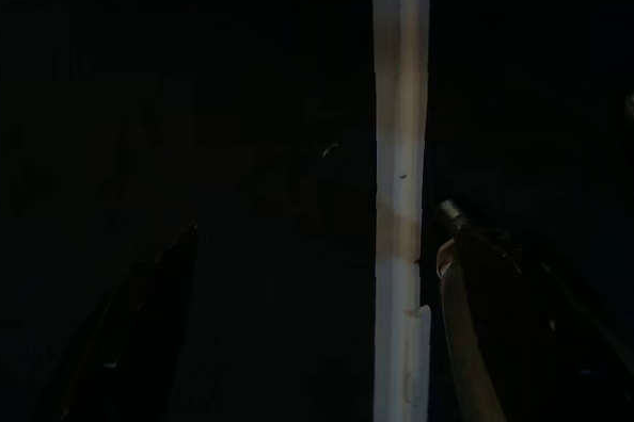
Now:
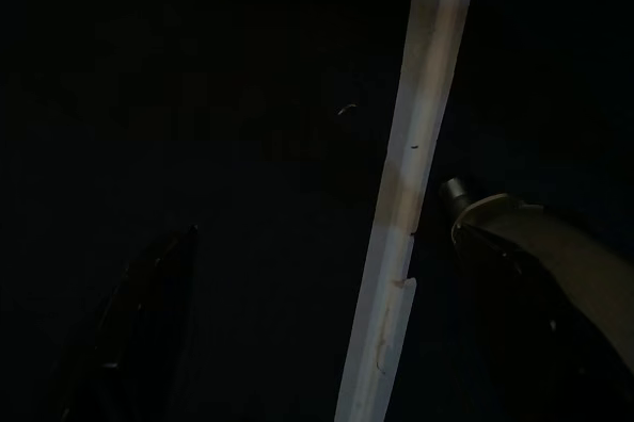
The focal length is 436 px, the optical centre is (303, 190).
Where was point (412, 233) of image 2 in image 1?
[416, 261]
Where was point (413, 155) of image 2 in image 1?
[403, 184]
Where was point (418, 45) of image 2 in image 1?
[388, 79]
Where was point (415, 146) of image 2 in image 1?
[403, 176]
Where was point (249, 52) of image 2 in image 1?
[228, 113]
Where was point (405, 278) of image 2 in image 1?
[418, 307]
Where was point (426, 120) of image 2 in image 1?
[409, 149]
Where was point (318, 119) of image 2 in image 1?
[305, 166]
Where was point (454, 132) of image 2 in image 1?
[439, 156]
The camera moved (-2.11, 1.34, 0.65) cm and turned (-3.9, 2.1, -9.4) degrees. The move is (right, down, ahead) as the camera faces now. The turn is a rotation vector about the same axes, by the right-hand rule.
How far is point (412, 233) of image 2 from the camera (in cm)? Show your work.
Same point in image 1: (416, 261)
Lens distortion: small
With the camera's turn undone = (416, 261) rotated by (3.9, -2.1, 9.4) degrees = (388, 246)
Disparity in x = 388 − 412 = -24 px
Pixels from centre = 388 − 303 = 85 px
Depth = (focal length × move right − pixels from centre × move ahead) ÷ disparity = (436 × (-2.11) − 85 × 0.65) ÷ (-24) = (-919.96 − 55.25) ÷ (-24) = -975.21 ÷ (-24) = 40.6 cm
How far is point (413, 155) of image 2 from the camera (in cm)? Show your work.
Same point in image 1: (403, 184)
Lens distortion: small
With the camera's turn undone = (403, 184) rotated by (3.9, -2.1, 9.4) degrees = (389, 170)
Disparity in x = 389 − 413 = -24 px
Pixels from centre = 389 − 303 = 86 px
Depth = (focal length × move right − pixels from centre × move ahead) ÷ disparity = (436 × (-2.11) − 86 × 0.65) ÷ (-24) = (-919.96 − 55.9) ÷ (-24) = -975.86 ÷ (-24) = 40.7 cm
